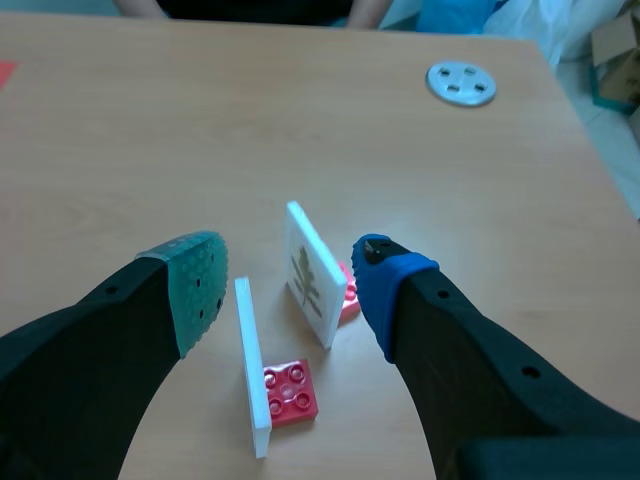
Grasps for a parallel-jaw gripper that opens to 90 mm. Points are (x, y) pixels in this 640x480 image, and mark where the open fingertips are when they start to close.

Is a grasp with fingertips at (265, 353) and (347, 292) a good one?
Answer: No

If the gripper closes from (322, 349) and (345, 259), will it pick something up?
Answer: No

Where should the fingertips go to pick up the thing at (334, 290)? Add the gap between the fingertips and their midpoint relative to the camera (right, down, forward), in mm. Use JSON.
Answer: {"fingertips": [[267, 227], [360, 314]], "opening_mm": 76, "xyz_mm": [-8, 17, 222]}

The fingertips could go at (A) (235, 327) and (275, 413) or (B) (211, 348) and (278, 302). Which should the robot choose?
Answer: B

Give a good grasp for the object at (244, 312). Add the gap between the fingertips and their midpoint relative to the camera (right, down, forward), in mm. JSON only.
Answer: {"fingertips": [[223, 374], [287, 360]], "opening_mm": 29, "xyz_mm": [-32, 58, 175]}

